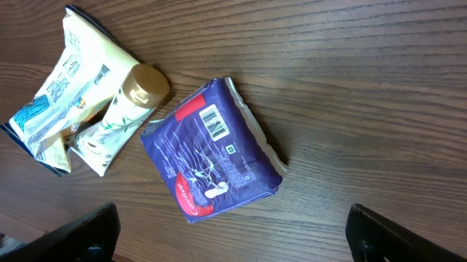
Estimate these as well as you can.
Q1. If the wrist camera rolled 180 degrees about its lens axis, on which side of the packet located at (95, 65) would the purple pack appear, right or left?
A1. Left

Q2. If the wrist camera rolled 180 degrees about its lens axis, on which side of the purple pack would the packet located at (95, 65) appear, right or left?
A2. Right

Q3. Would a line sliding down from the top of the photo reach the purple pack before the packet located at (95, 65)?
A3. No

